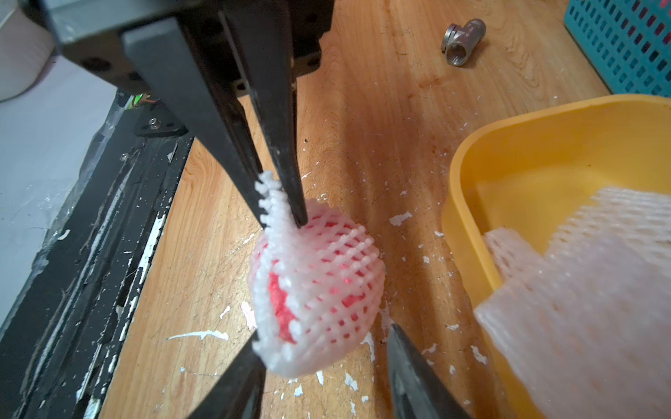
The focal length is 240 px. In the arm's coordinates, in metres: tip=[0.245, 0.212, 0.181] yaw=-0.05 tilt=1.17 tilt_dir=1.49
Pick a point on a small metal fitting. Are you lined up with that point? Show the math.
Small metal fitting: pixel (462, 42)
Going straight down, the gripper lands at: (319, 377)
Gap right in the image ≈ 0.157 m
Gap up in the image ≈ 0.292 m
Image right, in the arm's axes = (cos(yaw), sin(yaw)) = (cos(-0.05), sin(-0.05)) = (0.999, -0.050)
Image up, in the arm's axes = (-sin(yaw), cos(yaw)) = (0.050, 0.999)
Move = gap right * image right + gap up * image up = 0.157 * (0.999, -0.050) + 0.292 * (0.050, 0.999) = (0.171, 0.284) m
Goal = tip + move = (0.245, 0.212) + (0.171, 0.284) = (0.416, 0.496) m
Distance to move = sqrt(0.171^2 + 0.284^2) = 0.332 m
Lined up (within 0.02 m)? 0.332 >= 0.02, so no
